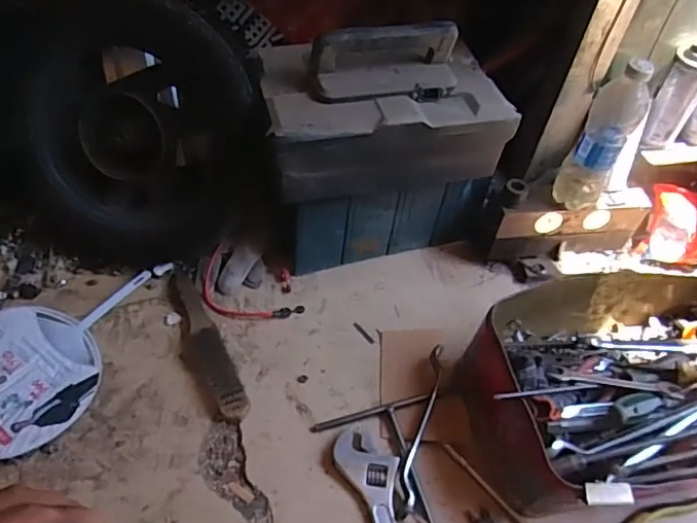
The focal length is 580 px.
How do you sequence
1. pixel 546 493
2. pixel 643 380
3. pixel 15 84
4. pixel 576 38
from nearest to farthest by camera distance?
pixel 546 493 < pixel 643 380 < pixel 576 38 < pixel 15 84

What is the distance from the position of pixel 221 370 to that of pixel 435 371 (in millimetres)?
284

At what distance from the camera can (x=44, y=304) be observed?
2.714ft

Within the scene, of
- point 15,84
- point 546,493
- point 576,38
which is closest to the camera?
point 546,493

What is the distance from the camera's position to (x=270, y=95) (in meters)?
0.734

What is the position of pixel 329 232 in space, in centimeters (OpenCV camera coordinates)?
(-2.8, -4.3, 85.8)

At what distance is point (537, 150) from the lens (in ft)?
2.983

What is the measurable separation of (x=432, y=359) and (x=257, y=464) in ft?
0.872

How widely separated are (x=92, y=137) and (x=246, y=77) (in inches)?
9.48

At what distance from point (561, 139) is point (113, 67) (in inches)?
26.83

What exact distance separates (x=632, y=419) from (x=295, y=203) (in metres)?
0.487

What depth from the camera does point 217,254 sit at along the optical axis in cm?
88.2

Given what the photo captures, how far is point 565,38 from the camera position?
78.9 centimetres

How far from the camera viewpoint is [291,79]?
0.761 metres

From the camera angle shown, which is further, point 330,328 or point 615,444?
point 330,328

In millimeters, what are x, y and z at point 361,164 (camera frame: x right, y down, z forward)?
(17, -125, 748)

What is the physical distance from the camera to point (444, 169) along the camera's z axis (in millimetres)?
818

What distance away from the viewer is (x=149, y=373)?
0.777 m

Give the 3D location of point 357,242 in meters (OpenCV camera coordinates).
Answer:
(0.014, -0.029, 0.897)

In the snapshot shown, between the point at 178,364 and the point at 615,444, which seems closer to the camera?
the point at 615,444

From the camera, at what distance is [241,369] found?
2.580 feet

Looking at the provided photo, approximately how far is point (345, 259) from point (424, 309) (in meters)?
0.148

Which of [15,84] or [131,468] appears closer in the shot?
[131,468]
